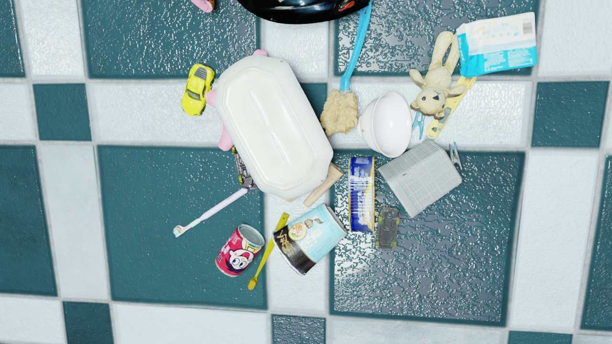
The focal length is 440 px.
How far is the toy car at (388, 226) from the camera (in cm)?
86.9
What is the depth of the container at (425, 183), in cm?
80.4
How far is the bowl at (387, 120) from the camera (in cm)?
80.5
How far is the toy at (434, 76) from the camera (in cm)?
77.8
